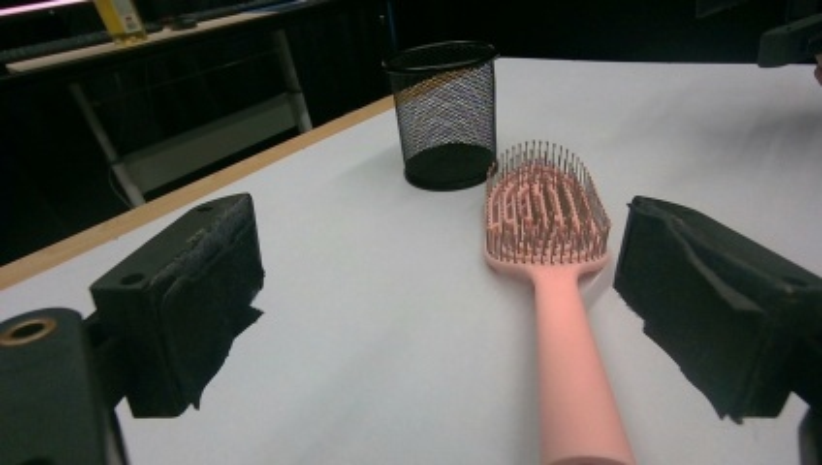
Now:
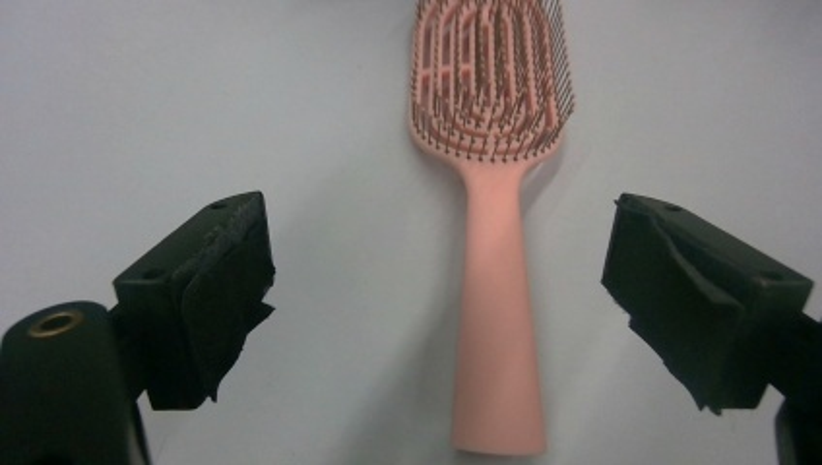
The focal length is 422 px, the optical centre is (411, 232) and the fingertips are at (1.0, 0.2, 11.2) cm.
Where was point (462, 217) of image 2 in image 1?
[533, 309]
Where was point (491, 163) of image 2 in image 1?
[551, 264]
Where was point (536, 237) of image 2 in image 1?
[601, 326]
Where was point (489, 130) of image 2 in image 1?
[547, 248]
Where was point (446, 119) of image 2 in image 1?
[513, 246]
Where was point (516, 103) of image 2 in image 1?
[566, 233]
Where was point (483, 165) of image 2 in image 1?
[545, 266]
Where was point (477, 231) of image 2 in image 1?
[545, 306]
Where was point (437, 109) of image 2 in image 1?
[505, 242]
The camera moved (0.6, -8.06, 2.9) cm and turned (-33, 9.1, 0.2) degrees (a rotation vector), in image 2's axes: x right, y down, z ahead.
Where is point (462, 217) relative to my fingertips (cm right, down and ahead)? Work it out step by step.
In image 1: (533, 309)
Lens distortion: small
Corrected for the turn = (533, 309) rotated by (33, -9.1, -0.2) degrees = (467, 57)
Shift in y = 57 - 217 = -160 px
Pixels from centre = 57 - 232 = -175 px
Depth = (focal length * move down - pixels from centre * move ahead) / shift = (422 * (-8.06) - (-175) * 2.9) / (-160) = (-3401.32 - (-507.5)) / (-160) = -2893.82 / (-160) = 18.1 cm
Right of the camera = (x - centre x) * depth / focal length = (462 - 411) * 18.1 / 422 = 2.2 cm
Down from the camera = (y - centre y) * depth / focal length = (217 - 232) * 18.1 / 422 = -0.6 cm
Offset = (right, down, depth) - fingertips = (2.2, -0.6, 18.1) - (1.0, 0.2, 11.2) = (1.2, -0.8, 6.9) cm
Would the fingertips close on that exact spot? no
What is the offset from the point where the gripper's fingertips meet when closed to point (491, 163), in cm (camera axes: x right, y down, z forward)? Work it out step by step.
In image 1: (551, 264)
Lens distortion: small
Corrected for the turn = (551, 264) rotated by (33, -9.1, -0.2) degrees = (491, 5)
Shift in y = 5 - 163 = -158 px
Pixels from centre = 5 - 232 = -227 px
Depth = (focal length * move down - pixels from centre * move ahead) / shift = (422 * (-8.06) - (-227) * 2.9) / (-158) = (-3401.32 - (-658.3)) / (-158) = -2743.02 / (-158) = 17.4 cm
Right of the camera = (x - centre x) * depth / focal length = (491 - 411) * 17.4 / 422 = 3.3 cm
Down from the camera = (y - centre y) * depth / focal length = (163 - 232) * 17.4 / 422 = -2.8 cm
Offset = (right, down, depth) - fingertips = (3.3, -2.8, 17.4) - (1.0, 0.2, 11.2) = (2.3, -3.0, 6.2) cm
Would the fingertips close on that exact spot? no
